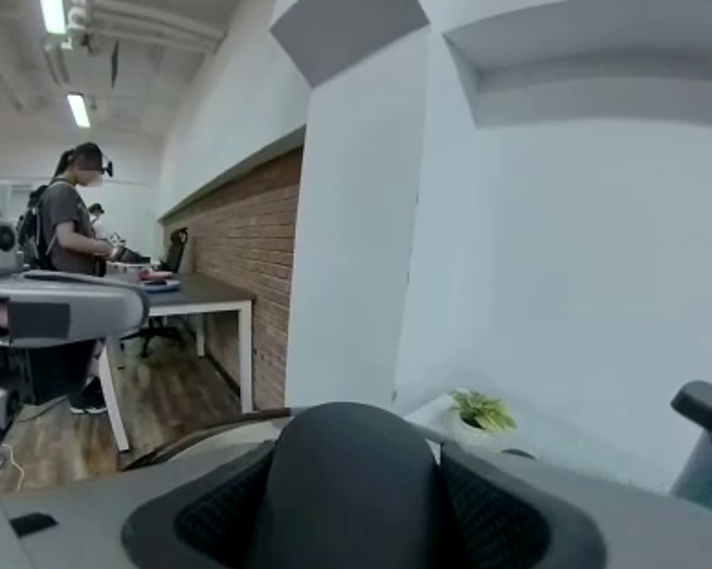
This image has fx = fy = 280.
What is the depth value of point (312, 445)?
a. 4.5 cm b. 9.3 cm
b
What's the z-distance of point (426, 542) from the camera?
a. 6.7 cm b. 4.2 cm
a
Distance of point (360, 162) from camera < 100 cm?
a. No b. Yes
b
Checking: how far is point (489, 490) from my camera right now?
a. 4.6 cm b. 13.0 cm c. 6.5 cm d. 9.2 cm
c
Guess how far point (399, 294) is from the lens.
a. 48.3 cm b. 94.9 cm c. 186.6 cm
a
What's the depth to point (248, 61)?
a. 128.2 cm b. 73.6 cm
a
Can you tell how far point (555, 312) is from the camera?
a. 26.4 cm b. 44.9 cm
b
